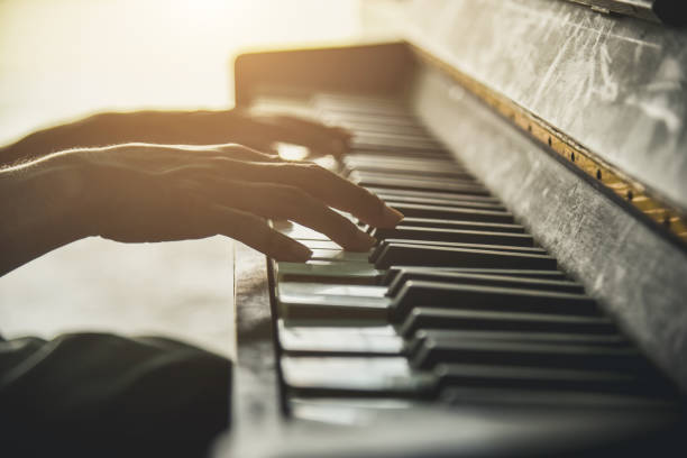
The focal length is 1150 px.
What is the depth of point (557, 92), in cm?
58.3
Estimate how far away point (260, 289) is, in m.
0.557
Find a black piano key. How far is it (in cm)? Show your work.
Position in the image: (553, 400)
Opposite edges: (441, 395), (672, 404)
Apparent size = √((672 - 441)² + (404 - 395)²) = 231 px
Real size ≈ 9.0 cm
Depth = focal length × real size / apparent size = 1150 × 9.0 / 231 = 44.8 cm
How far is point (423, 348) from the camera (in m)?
0.476
